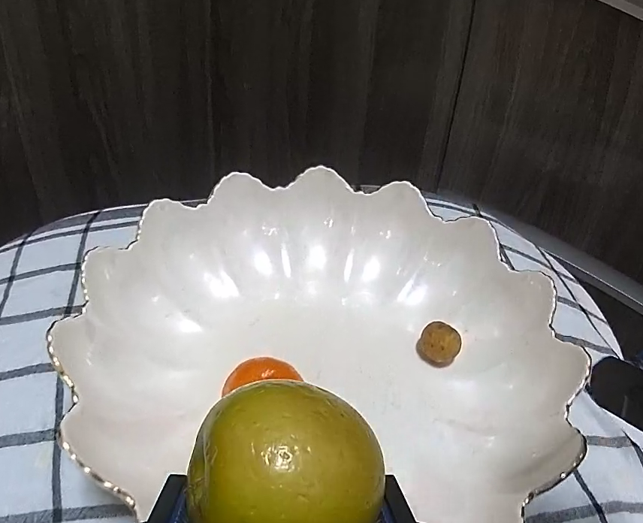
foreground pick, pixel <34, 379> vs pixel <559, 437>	pixel <559, 437>
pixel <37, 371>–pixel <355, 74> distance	20.3 inches
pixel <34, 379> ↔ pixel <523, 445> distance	11.6 inches
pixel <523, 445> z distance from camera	8.2 inches
